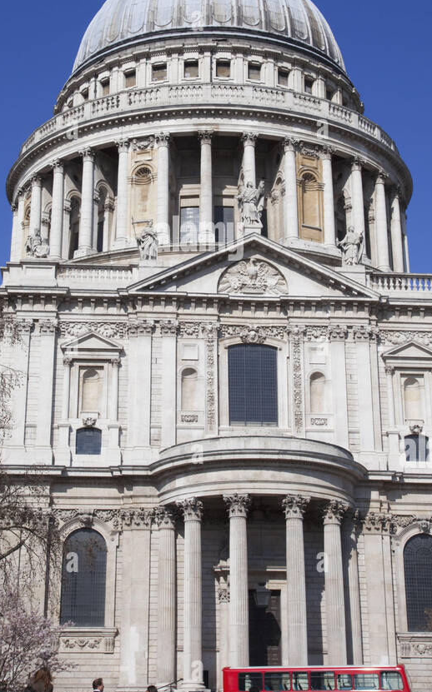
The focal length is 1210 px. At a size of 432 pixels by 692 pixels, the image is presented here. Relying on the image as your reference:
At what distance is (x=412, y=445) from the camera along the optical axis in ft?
175

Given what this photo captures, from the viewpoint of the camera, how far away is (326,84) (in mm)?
78577

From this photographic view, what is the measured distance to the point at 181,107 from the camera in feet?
227

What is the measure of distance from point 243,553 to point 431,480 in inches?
390

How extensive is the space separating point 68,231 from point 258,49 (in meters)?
17.0

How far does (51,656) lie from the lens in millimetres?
45361

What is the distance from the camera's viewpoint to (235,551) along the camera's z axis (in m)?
46.7

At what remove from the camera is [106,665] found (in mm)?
48171

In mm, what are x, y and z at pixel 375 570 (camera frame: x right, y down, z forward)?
(6511, 9165, 50077)

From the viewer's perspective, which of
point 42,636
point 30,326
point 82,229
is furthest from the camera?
point 82,229

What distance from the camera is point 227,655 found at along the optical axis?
47.1 m

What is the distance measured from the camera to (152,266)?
5394 cm

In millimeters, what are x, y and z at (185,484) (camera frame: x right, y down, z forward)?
(-1210, 5471, 48314)

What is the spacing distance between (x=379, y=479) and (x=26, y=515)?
55.7 ft

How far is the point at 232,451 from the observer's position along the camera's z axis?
47.0m

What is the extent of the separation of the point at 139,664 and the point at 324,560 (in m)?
8.24

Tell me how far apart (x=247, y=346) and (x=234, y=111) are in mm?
21333

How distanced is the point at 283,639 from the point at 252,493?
554 centimetres

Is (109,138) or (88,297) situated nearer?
(88,297)

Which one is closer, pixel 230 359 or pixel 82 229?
pixel 230 359

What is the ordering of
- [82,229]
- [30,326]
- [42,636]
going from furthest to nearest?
[82,229], [30,326], [42,636]

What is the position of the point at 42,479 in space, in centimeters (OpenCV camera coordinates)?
(-715, 550, 5026)
